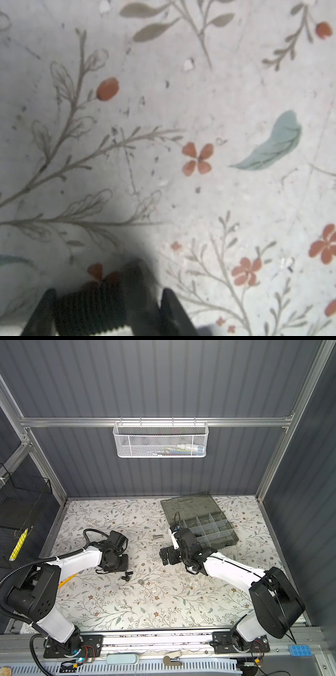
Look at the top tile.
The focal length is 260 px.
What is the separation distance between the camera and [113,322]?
0.091m

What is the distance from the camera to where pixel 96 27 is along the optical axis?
7.5cm

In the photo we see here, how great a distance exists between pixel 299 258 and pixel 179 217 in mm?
55

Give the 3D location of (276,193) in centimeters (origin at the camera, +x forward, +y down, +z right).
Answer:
(11.2, 0.9, 3.8)

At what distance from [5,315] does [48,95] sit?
7.6cm

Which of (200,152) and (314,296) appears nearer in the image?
(200,152)

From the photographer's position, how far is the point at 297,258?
123 mm

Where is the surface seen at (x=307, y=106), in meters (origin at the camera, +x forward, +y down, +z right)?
(0.106, -0.021, 0.047)

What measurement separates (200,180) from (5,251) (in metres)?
0.072

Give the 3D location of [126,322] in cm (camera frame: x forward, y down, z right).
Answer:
(9.0, 4.8, -1.5)

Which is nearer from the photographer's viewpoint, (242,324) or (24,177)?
(24,177)

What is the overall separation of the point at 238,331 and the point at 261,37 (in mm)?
108

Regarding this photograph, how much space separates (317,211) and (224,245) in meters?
0.039

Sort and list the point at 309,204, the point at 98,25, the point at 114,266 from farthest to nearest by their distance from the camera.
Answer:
the point at 309,204 > the point at 114,266 > the point at 98,25

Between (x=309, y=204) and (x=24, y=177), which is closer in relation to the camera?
(x=24, y=177)

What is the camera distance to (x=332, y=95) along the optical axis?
108 millimetres

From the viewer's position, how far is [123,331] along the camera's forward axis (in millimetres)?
105

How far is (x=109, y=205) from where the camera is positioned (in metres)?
0.090

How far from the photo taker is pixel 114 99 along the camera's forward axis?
0.270ft

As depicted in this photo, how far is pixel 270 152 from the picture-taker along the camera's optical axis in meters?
0.106

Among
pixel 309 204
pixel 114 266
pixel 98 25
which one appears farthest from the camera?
pixel 309 204

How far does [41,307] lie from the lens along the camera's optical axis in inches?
3.04

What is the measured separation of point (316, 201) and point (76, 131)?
0.095 m
